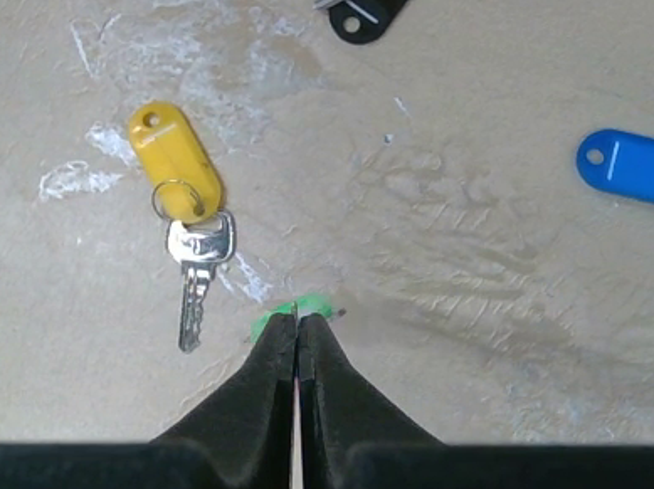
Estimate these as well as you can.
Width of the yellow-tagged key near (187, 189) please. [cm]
2.2 centimeters or so.

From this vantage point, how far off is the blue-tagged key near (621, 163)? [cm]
The depth is 22.2 centimeters.

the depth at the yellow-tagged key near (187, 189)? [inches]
About 9.4 inches.

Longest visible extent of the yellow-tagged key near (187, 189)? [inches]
Somewhere around 1.9 inches.

